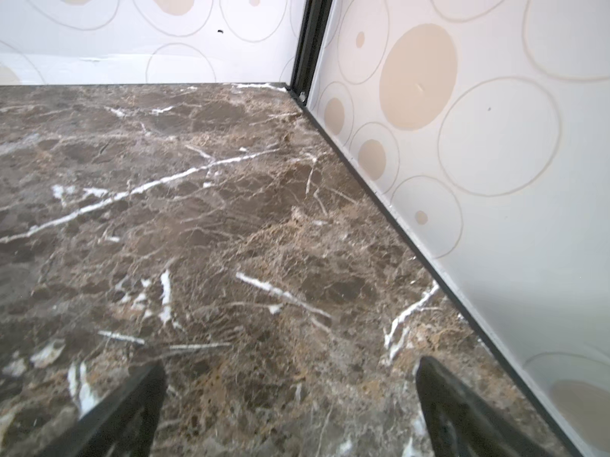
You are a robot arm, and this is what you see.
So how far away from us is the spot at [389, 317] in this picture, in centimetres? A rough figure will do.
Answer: approx. 22 centimetres
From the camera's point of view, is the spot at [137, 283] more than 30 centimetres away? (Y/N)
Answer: N
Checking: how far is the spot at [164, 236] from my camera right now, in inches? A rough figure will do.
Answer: approx. 8 inches
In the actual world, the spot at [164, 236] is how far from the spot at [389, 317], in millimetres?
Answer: approx. 203 millimetres
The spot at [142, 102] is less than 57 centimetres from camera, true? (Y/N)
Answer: Y
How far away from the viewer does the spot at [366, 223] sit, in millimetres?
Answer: approx. 282 millimetres
